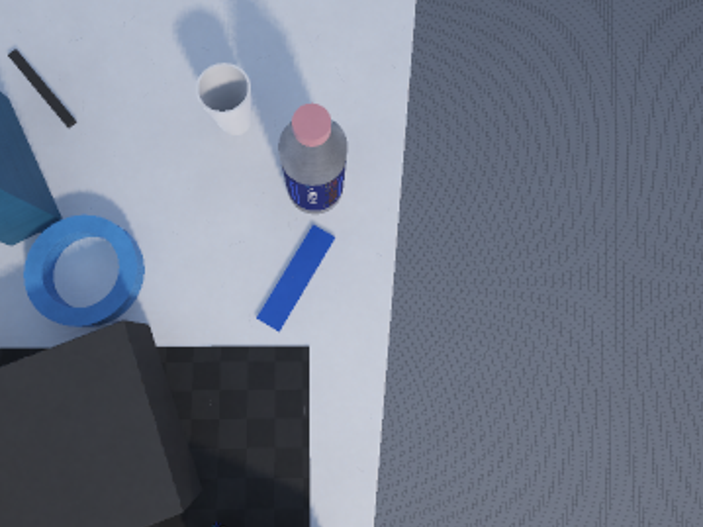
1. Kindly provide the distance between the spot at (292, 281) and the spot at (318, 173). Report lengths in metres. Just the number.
0.142
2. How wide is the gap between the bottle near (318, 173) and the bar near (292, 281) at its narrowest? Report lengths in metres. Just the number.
0.012
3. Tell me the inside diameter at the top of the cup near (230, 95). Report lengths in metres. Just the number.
0.047
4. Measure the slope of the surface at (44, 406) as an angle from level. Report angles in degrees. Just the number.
0
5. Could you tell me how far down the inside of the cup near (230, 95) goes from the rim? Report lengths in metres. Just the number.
0.074
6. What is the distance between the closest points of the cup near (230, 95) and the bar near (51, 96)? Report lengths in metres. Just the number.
0.153
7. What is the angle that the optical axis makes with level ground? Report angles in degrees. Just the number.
80
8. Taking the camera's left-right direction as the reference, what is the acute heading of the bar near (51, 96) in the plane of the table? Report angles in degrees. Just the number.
48
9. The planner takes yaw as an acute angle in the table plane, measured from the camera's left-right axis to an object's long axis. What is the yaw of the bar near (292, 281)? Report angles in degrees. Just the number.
60
